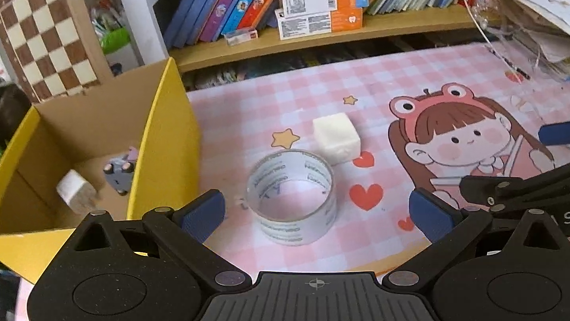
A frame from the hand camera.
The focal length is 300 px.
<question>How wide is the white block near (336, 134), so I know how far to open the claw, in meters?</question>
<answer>0.044 meters</answer>
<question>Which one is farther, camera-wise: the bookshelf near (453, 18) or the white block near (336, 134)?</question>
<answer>the bookshelf</answer>
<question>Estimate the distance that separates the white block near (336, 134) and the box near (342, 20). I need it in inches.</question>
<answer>9.7 inches</answer>
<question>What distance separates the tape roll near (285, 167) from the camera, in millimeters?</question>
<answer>296 millimeters</answer>
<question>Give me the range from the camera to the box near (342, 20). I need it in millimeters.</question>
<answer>480 millimeters</answer>
